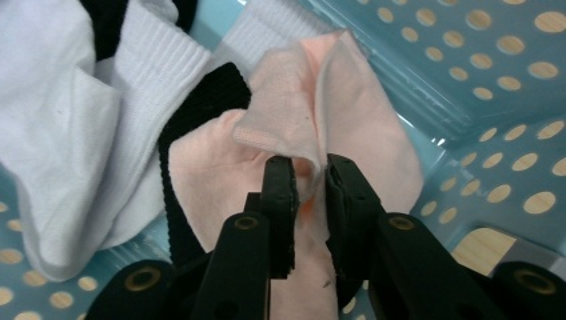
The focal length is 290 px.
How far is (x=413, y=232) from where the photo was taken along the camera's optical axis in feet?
0.209

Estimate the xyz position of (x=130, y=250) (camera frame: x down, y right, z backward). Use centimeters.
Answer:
(5.0, -8.5, -16.1)

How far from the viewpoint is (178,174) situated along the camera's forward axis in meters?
0.119

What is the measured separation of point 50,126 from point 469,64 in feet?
0.631

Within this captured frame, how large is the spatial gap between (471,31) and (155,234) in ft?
0.584

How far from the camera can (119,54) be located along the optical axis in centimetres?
12.8

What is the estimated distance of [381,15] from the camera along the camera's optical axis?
14.0 cm

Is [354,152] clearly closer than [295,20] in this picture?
Yes

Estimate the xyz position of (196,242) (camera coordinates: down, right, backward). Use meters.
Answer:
(0.038, -0.039, -0.132)

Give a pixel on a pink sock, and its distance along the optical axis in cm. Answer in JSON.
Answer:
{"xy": [363, 127], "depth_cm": 13.3}

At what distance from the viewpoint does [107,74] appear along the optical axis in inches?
5.10

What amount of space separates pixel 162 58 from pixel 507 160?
0.150 m

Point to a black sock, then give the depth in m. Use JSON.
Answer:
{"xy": [200, 107], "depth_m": 0.135}

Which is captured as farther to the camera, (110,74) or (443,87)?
(443,87)

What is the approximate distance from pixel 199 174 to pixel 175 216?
2.9 centimetres

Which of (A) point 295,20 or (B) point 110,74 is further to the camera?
(A) point 295,20

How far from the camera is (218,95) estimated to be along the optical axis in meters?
0.138

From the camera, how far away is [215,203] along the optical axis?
0.125 meters

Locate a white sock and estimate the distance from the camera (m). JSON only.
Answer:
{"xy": [60, 134], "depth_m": 0.130}

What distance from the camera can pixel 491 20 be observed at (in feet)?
0.340
